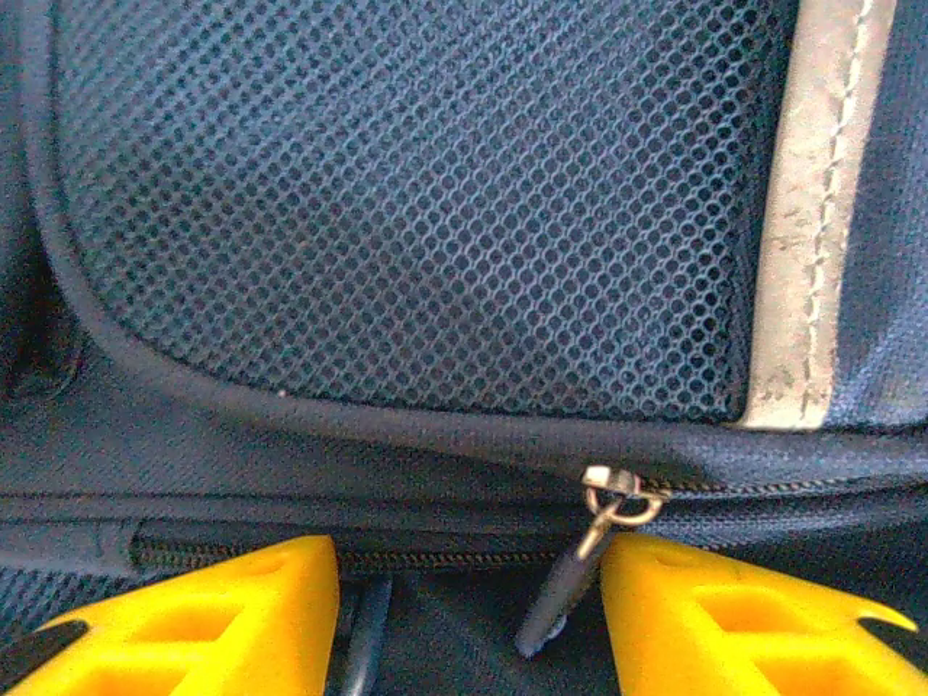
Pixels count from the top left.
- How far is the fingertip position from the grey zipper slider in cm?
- Approximately 1.7 centimeters.
